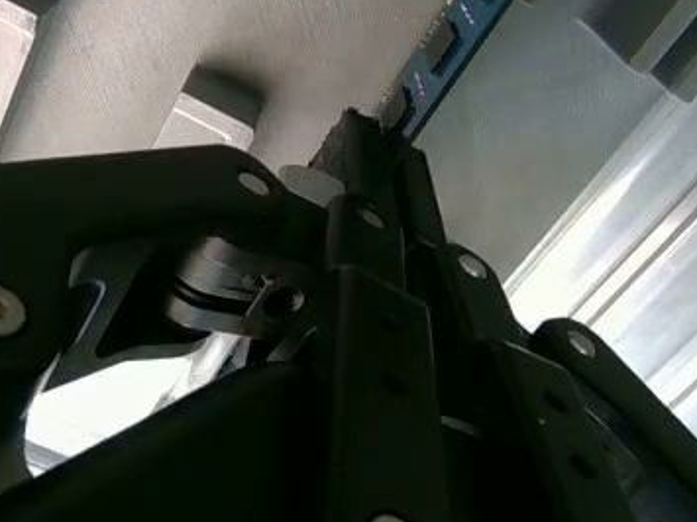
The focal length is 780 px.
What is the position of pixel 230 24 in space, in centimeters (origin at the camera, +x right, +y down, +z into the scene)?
(-2.4, -4.8, 15.6)

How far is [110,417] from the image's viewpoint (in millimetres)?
226

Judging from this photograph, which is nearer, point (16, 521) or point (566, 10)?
point (16, 521)

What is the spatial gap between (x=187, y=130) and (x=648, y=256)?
4.57 inches

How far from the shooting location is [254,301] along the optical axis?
0.112 meters

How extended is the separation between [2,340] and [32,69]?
10.6cm

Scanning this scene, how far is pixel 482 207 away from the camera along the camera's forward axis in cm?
18.1

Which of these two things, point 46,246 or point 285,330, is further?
point 285,330

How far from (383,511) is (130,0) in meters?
0.121

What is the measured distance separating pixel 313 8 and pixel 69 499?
11.6cm

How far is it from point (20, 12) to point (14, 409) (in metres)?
0.098

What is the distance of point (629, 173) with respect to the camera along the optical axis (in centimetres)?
18.2

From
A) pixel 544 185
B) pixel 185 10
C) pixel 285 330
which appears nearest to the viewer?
pixel 285 330

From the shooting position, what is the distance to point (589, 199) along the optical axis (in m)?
0.186

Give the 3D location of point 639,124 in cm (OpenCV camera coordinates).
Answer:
(6.5, -3.1, 17.5)

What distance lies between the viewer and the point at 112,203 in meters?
0.096

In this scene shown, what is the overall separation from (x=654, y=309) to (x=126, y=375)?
143 millimetres

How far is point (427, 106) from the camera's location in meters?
0.149

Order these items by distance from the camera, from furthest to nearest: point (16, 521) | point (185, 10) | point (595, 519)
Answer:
point (185, 10), point (595, 519), point (16, 521)

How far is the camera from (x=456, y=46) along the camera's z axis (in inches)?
5.61

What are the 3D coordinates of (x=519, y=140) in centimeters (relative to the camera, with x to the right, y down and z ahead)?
(3.7, -2.7, 17.2)

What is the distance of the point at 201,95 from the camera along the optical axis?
0.511 feet

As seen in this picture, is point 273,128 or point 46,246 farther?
point 273,128
